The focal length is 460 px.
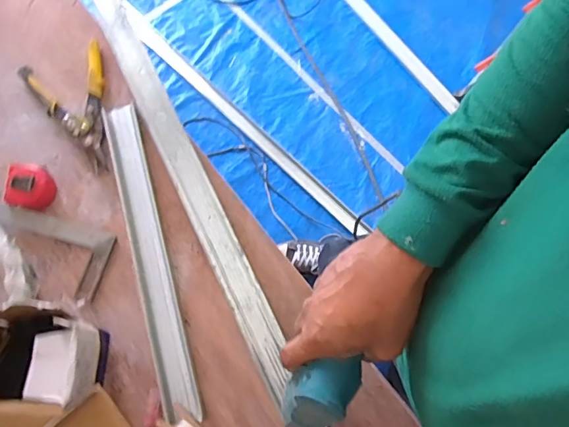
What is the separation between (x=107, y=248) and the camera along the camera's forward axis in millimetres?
664

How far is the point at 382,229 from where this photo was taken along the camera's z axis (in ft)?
1.183

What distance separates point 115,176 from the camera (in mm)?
691

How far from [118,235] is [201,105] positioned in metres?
0.902

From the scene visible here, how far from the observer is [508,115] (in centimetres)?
31.2

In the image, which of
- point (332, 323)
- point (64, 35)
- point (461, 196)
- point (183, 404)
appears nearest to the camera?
point (461, 196)

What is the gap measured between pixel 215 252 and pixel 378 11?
129.8 cm

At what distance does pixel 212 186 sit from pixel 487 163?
446mm

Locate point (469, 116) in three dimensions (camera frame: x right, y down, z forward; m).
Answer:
(0.135, -0.070, 0.333)

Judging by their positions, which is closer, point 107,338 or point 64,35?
point 107,338

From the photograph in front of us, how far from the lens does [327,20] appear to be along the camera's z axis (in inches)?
62.71

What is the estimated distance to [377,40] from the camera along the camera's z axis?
60.93 inches

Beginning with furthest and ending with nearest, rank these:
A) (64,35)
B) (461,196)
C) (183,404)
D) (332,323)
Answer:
(64,35), (183,404), (332,323), (461,196)

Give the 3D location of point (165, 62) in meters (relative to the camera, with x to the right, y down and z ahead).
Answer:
(-0.401, -0.509, 1.541)

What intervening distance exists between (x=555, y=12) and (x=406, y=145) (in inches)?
45.38

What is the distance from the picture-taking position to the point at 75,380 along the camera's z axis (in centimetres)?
53.8

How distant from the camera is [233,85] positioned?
1.522 m

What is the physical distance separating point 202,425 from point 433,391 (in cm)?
36.3

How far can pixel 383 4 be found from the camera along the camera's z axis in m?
1.611

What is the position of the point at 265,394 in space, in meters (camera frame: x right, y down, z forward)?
(-0.026, 0.244, 0.616)

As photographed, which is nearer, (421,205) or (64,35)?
(421,205)

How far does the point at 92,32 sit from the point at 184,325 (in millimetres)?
508

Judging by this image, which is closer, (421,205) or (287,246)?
(421,205)
